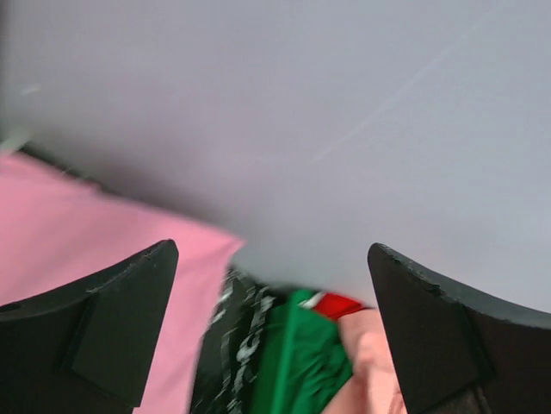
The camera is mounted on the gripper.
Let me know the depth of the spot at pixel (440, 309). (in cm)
roughly 8.6 cm

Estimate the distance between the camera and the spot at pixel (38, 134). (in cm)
roughly 31.6 cm

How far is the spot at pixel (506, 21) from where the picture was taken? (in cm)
roughly 15.8 cm

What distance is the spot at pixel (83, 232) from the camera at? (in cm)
roughly 26.0 cm

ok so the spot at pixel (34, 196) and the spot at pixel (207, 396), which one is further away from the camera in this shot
the spot at pixel (207, 396)

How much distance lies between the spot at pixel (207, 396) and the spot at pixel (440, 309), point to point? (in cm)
roughly 36.4 cm

